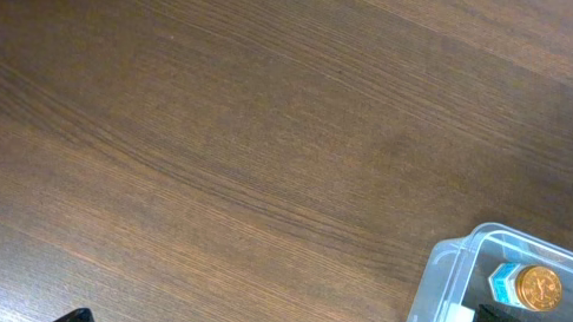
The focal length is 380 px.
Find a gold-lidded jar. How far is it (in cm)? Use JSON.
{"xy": [539, 283], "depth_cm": 33.9}
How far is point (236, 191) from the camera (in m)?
0.397
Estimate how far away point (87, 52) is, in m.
0.412
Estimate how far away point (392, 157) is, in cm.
41.0
